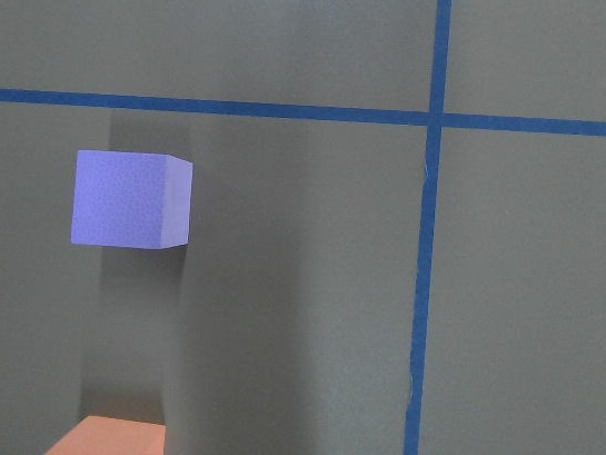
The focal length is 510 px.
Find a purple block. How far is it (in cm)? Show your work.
Pixel: (132, 196)
Opposite edges: (75, 196), (189, 203)
Apparent size = sqrt((189 - 75)**2 + (203 - 196)**2) = 114 px
True size ~ 7.8 cm
Depth = focal length * true size / apparent size = 510 * 7.8 / 114 = 34.9 cm
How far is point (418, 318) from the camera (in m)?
0.366
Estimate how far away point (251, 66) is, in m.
0.384
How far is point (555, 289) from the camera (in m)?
0.357
